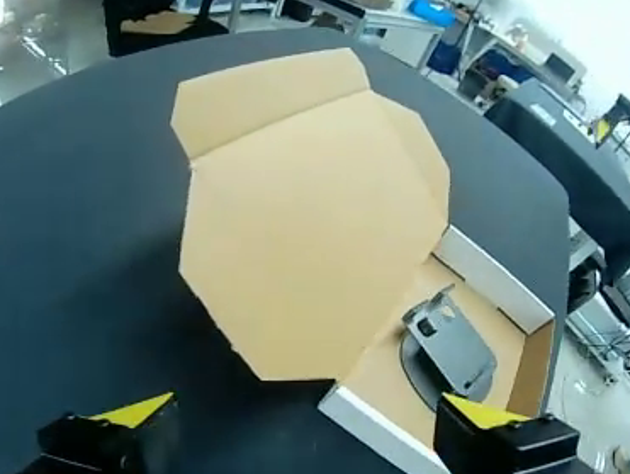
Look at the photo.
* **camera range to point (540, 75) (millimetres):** 3054
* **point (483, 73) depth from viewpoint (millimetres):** 3440
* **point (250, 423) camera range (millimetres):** 193
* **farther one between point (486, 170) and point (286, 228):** point (486, 170)
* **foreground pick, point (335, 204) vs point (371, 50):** point (335, 204)
